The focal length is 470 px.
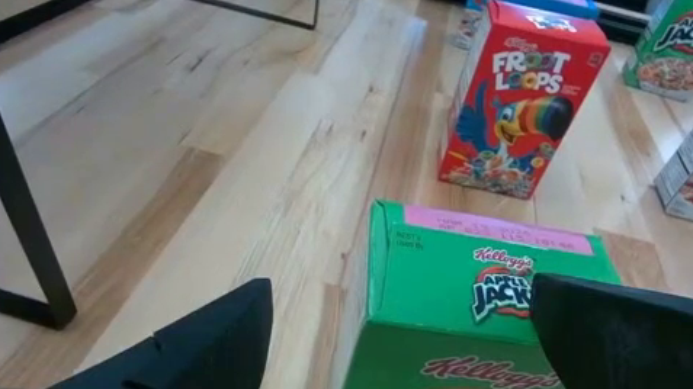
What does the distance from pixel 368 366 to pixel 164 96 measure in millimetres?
333

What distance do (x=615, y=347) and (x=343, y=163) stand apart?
0.933 ft

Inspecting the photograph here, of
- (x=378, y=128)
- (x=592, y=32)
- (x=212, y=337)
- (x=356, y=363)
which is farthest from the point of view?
(x=378, y=128)

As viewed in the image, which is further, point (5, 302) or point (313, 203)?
point (313, 203)

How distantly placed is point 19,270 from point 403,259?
0.222 m

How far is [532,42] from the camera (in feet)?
0.921

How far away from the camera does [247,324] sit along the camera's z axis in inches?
3.44

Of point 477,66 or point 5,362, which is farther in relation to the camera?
point 477,66

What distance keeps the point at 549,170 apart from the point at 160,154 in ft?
1.008

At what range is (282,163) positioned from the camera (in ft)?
1.118

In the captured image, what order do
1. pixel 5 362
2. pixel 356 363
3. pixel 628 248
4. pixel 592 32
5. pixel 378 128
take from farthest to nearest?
pixel 378 128, pixel 628 248, pixel 592 32, pixel 5 362, pixel 356 363

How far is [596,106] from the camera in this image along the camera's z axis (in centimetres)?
50.7

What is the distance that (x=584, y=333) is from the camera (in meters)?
0.084

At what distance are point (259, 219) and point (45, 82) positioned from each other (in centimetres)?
22.4

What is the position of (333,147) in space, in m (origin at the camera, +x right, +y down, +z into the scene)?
(-0.010, -0.036, 0.367)

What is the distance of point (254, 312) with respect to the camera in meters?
0.092

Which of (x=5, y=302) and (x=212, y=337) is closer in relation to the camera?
(x=212, y=337)

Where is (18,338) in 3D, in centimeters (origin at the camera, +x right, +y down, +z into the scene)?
(-15.0, 6.6, 21.3)

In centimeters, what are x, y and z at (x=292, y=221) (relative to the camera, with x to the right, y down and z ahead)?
(-3.4, 1.7, 29.8)

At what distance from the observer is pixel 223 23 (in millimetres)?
508

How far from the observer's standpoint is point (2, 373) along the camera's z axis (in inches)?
7.87

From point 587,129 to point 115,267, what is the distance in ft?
1.416

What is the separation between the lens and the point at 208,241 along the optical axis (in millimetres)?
274
